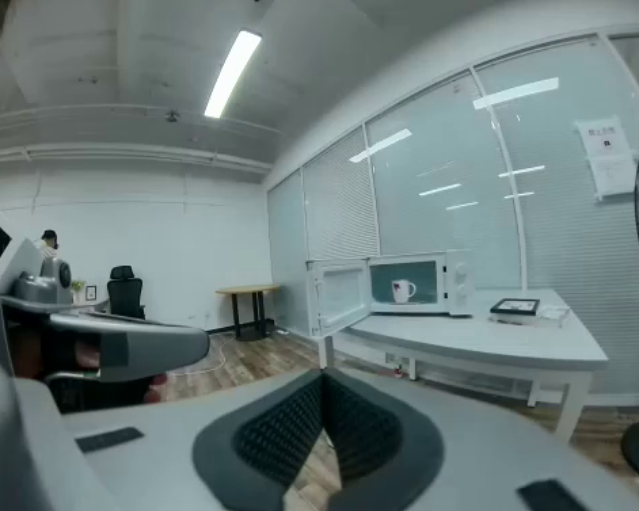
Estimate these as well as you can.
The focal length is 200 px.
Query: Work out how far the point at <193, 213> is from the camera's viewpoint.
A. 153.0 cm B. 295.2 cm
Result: B.
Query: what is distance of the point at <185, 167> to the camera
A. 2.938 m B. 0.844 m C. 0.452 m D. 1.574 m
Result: A.
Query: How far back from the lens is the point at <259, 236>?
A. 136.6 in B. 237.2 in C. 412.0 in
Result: A.
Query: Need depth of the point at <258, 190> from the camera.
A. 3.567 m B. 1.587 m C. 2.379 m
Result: A.
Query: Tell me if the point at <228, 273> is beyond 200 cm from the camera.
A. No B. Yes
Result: B.
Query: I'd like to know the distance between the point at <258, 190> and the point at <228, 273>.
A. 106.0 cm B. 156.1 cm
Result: B.
